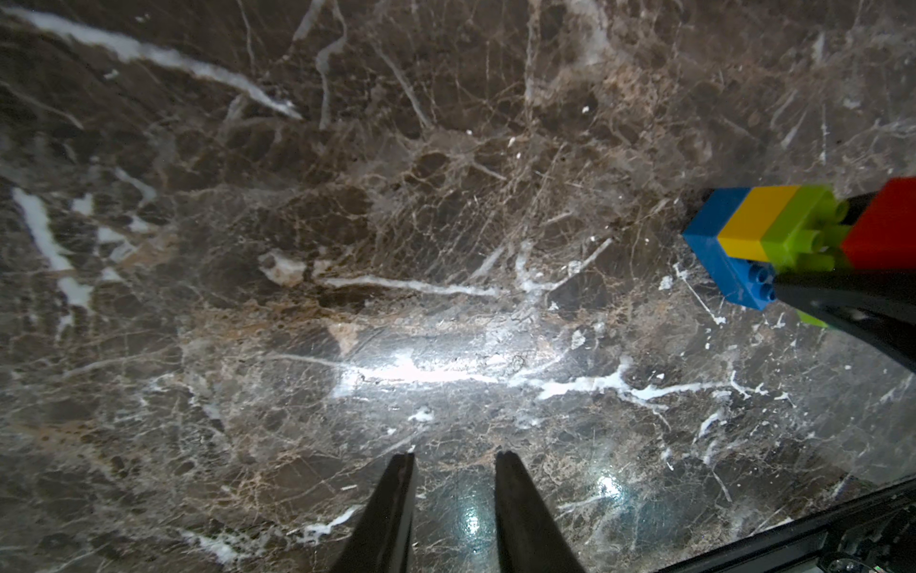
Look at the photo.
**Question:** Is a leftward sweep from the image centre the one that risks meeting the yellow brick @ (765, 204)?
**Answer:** No.

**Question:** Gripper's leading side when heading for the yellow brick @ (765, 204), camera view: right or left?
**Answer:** Right.

